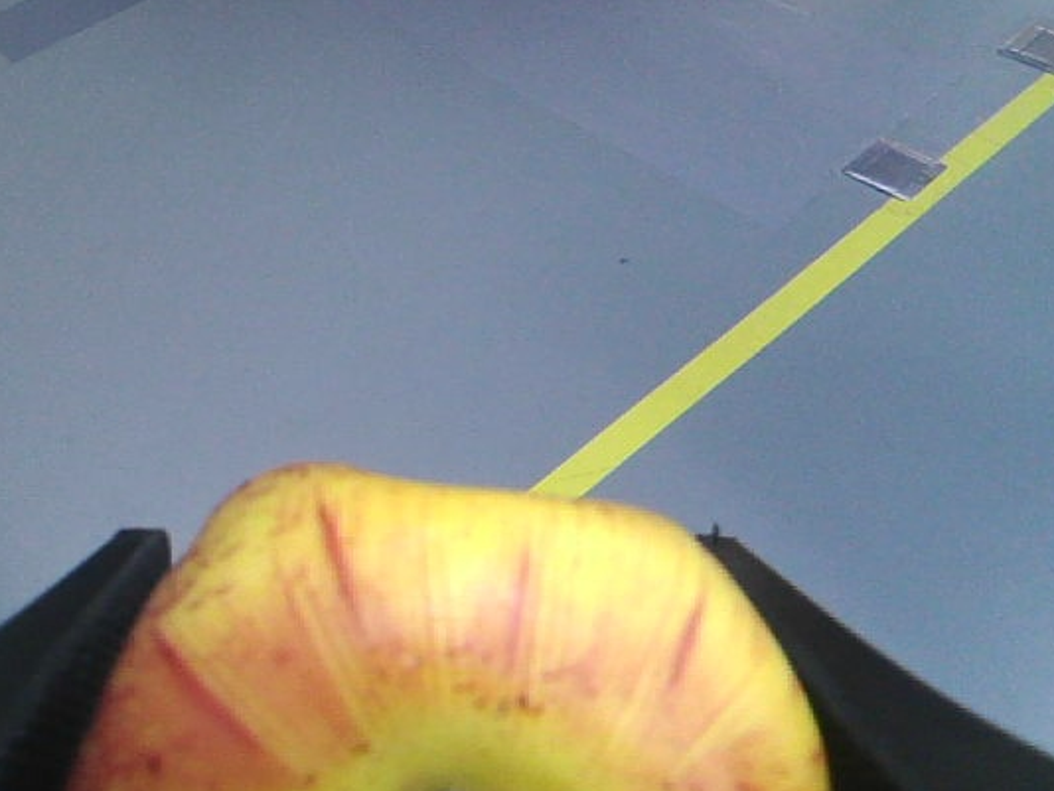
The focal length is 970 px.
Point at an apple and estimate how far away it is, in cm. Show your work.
Location: (383, 671)
Endpoints: (117, 663), (788, 663)
Size in pixels = 788 − 117 = 671 px
Actual size ≈ 6.3 cm
Distance from the camera = focal length × actual size / size in pixels = 970 × 6.3 / 671 = 9.1 cm
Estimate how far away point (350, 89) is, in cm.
196.2
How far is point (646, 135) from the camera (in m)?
1.745
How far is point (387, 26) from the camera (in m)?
2.098
